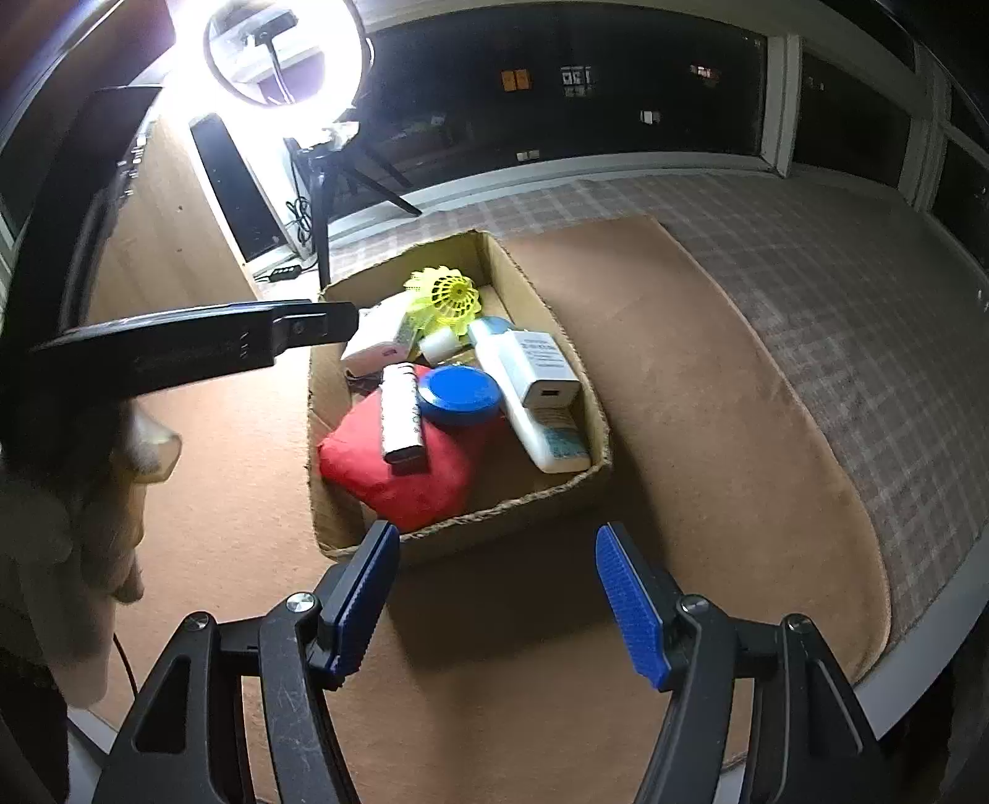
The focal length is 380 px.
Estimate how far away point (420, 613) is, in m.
0.22
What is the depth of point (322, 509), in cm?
20.1
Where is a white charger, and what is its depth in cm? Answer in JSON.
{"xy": [547, 372], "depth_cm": 21.4}
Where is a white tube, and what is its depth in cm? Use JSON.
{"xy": [544, 433], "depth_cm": 21.6}
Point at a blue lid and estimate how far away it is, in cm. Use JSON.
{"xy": [461, 393], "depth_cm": 22.2}
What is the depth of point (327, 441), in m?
0.22
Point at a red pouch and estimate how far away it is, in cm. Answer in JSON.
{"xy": [402, 470], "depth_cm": 19.9}
